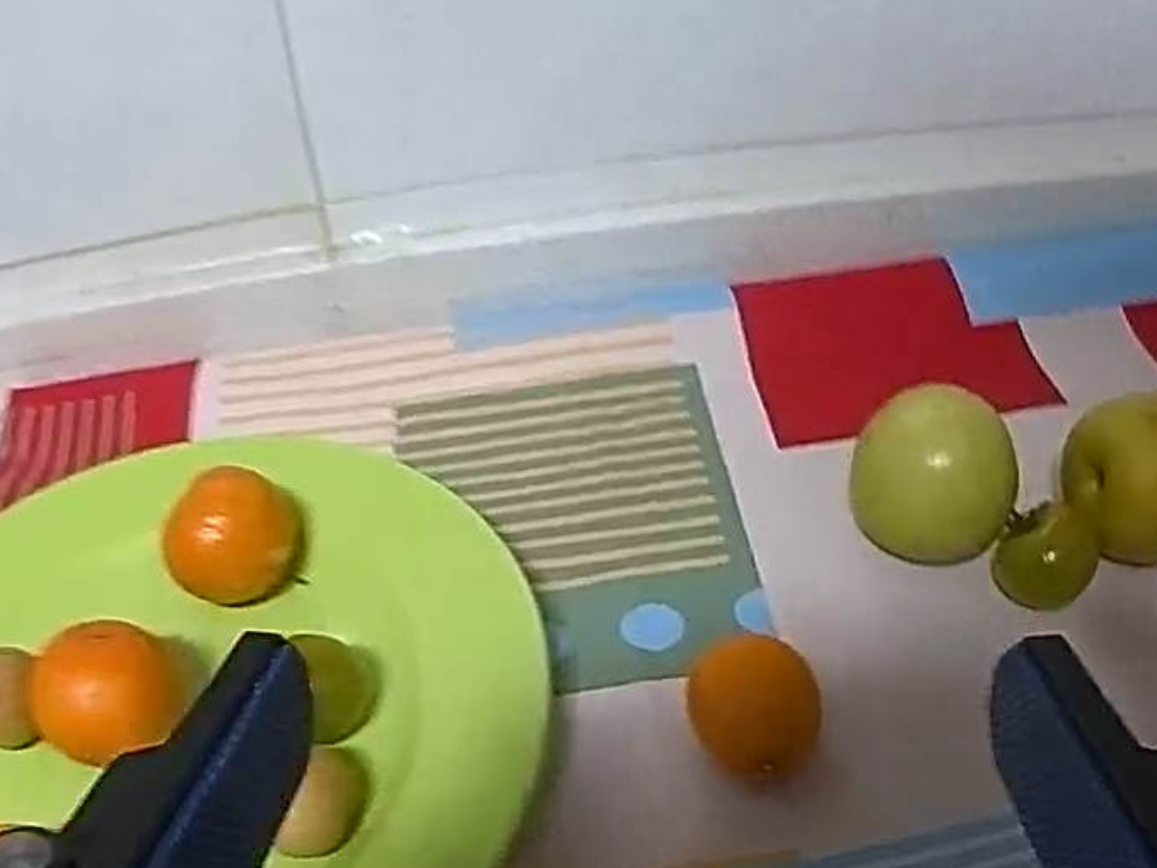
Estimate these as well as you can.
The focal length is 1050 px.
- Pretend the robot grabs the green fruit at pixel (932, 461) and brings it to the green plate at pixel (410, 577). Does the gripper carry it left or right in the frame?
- left
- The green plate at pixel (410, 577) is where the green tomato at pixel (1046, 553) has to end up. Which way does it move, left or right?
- left
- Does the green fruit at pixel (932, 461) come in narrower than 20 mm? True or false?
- false
